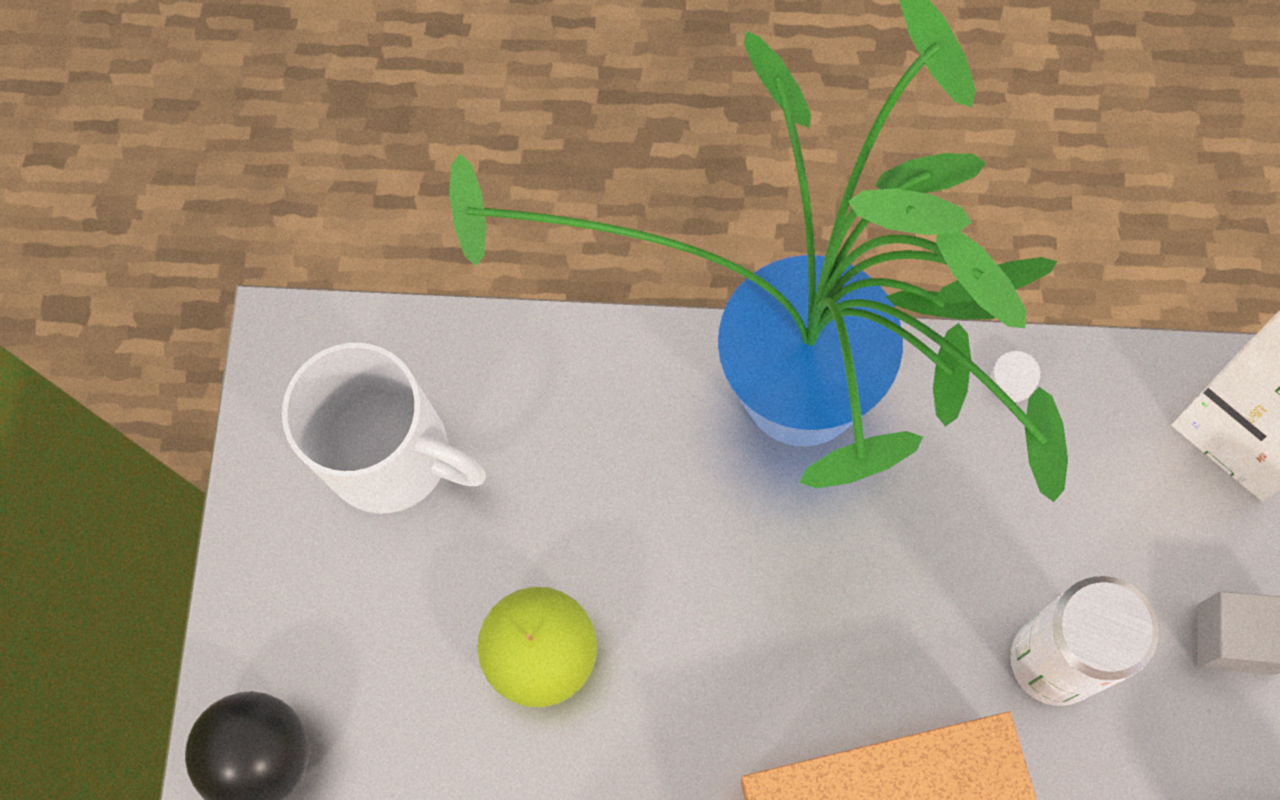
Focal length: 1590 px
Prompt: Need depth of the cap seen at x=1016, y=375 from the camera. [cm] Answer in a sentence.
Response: From the viewpoint of this photo, the cap seen at x=1016, y=375 is 96.3 cm away.

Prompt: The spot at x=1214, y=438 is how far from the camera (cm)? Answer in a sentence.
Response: Along the camera's viewing axis, the spot at x=1214, y=438 is 93.4 cm out.

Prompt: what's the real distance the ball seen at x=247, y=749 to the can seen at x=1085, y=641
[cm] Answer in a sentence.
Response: Going straight from the ball seen at x=247, y=749 to the can seen at x=1085, y=641 covers 45.1 cm.

